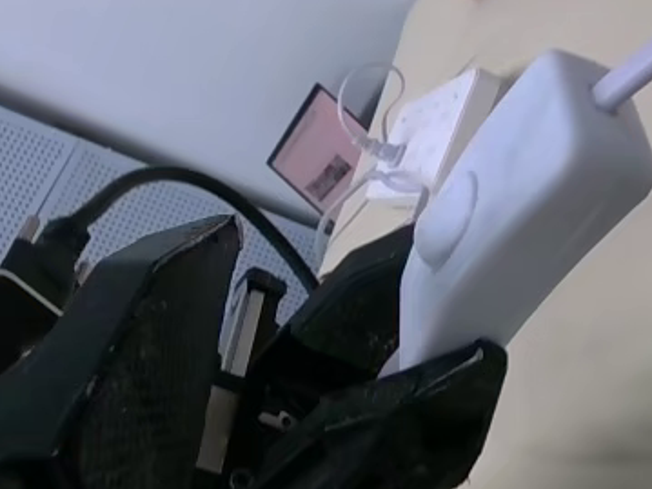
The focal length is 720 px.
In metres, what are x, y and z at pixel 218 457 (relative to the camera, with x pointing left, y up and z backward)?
(0.021, -0.041, -0.149)

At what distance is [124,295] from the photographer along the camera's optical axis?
0.07m

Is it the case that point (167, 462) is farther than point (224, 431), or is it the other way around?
point (224, 431)

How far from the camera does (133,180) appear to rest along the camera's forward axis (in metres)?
0.24

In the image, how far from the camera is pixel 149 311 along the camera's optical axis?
2.94 inches

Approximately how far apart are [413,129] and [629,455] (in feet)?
1.12

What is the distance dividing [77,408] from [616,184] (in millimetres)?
63

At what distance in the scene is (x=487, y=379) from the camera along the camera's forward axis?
10.2 cm

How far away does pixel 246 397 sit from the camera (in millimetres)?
161

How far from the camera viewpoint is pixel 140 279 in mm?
76

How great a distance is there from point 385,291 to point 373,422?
4.3cm

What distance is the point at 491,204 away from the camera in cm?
9.4

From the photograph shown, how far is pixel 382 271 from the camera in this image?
0.14 meters

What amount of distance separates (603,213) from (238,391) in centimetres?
9.7

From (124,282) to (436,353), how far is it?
0.158ft

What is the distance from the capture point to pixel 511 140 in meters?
0.09

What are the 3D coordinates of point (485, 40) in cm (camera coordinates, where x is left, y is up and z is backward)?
(-12.3, 15.6, -53.0)

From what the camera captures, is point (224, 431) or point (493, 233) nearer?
point (493, 233)

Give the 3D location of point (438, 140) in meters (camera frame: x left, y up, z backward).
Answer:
(-0.073, 0.067, -0.459)
